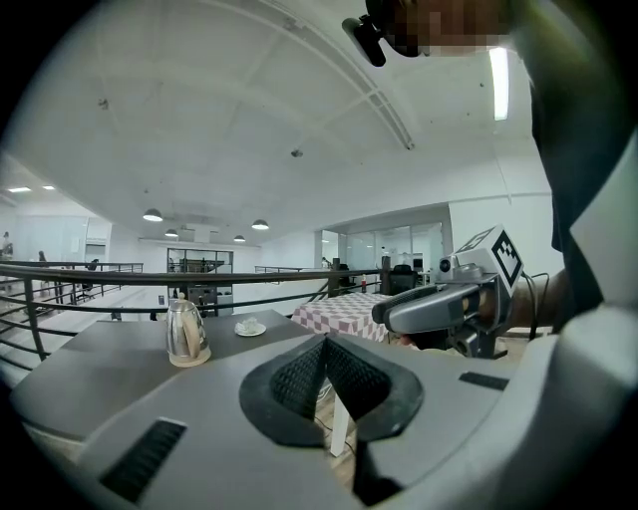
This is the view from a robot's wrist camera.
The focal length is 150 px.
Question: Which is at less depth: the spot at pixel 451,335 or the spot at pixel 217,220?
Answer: The spot at pixel 451,335

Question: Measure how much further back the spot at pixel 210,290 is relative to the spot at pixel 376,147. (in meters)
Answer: ~3.47 meters

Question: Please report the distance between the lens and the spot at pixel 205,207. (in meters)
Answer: ~4.72 meters

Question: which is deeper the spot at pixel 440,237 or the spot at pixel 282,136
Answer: The spot at pixel 440,237

